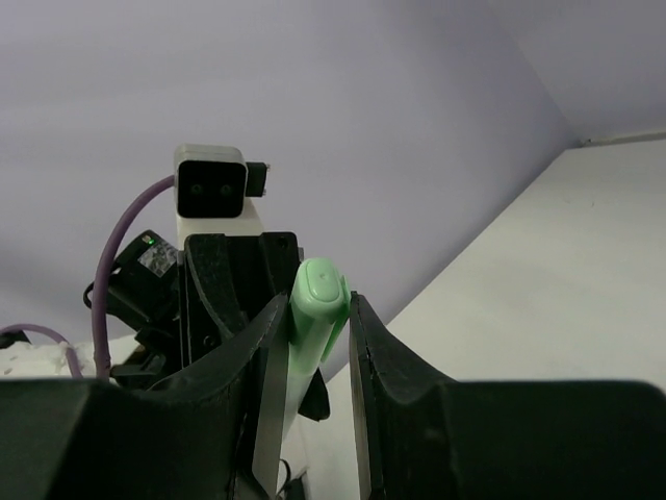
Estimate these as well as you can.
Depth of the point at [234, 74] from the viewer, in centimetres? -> 65.0 centimetres.
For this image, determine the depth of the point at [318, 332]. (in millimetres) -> 138 millimetres.
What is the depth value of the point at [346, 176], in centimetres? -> 72.3 centimetres.
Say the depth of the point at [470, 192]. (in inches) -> 30.5 inches.
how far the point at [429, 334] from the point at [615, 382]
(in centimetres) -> 60.8 centimetres.
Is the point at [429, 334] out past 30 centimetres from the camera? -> Yes.
